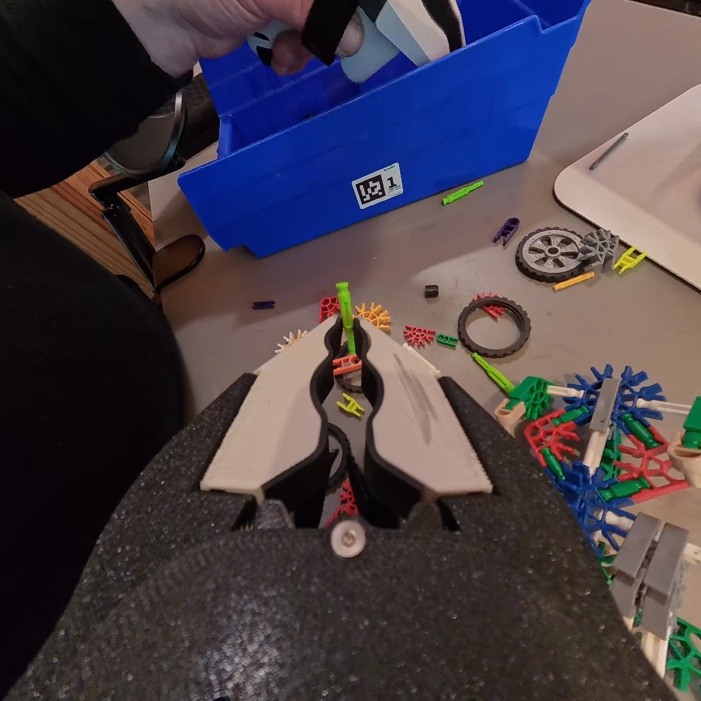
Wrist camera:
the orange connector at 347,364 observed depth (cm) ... 22.0
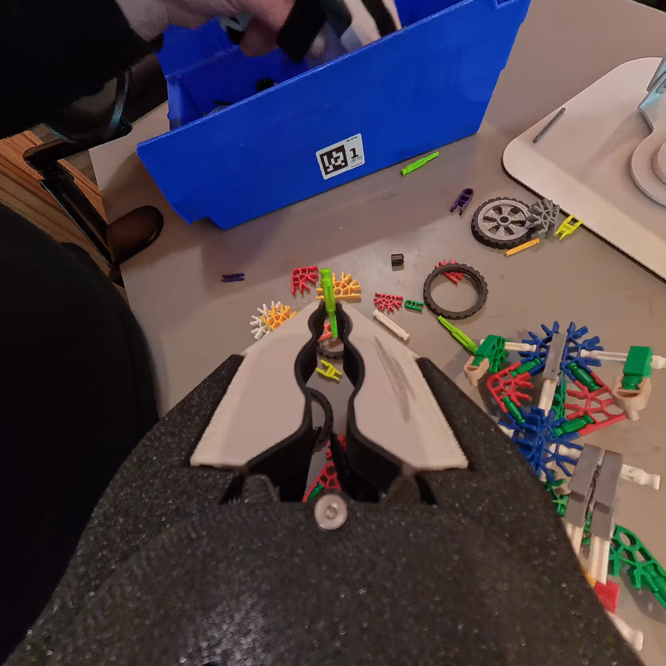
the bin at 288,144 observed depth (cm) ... 22.0
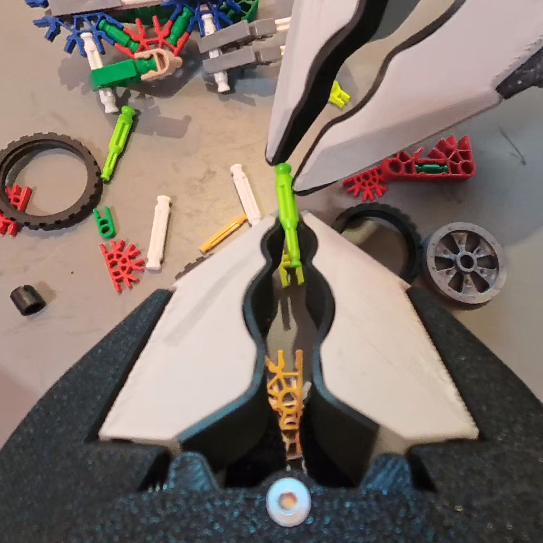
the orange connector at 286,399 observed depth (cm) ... 15.4
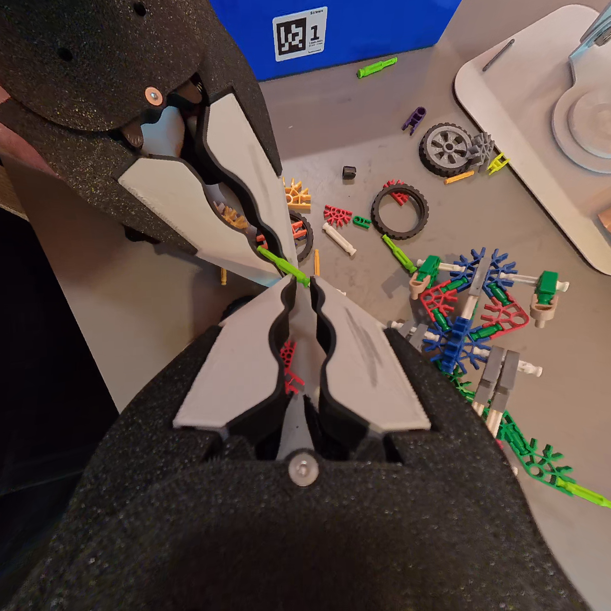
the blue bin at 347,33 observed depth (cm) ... 20.2
